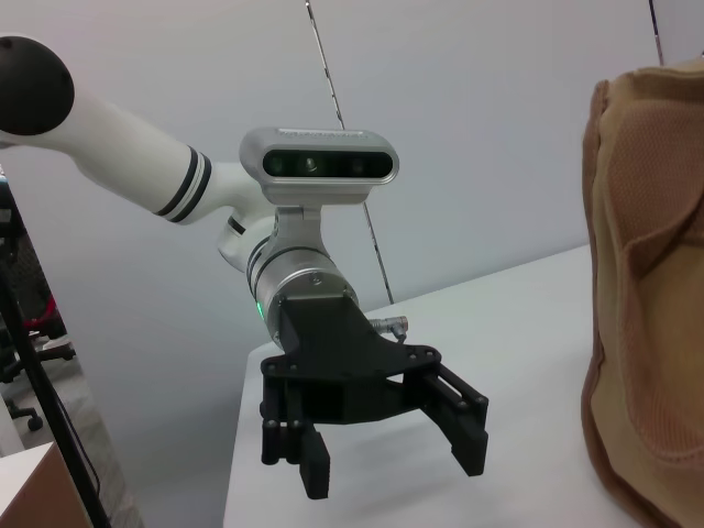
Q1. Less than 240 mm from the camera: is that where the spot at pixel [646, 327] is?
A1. nope

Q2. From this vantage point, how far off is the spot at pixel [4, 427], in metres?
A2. approximately 2.162 m

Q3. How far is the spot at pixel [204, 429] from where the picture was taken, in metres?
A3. approximately 0.836 m

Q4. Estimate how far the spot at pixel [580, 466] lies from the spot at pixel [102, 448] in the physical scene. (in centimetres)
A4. approximately 215.9 cm

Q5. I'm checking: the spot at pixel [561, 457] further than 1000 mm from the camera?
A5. nope

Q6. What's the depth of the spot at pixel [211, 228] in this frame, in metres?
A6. approximately 0.790 m

